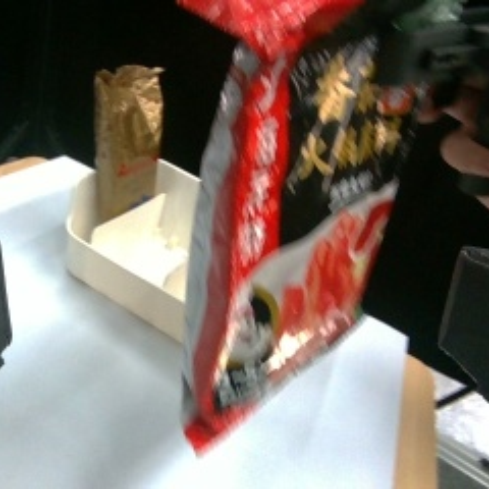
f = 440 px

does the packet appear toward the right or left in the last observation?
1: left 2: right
1: left

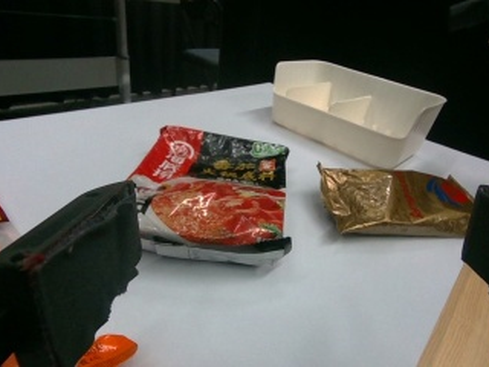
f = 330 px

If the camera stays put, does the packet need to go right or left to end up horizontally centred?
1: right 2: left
2: left

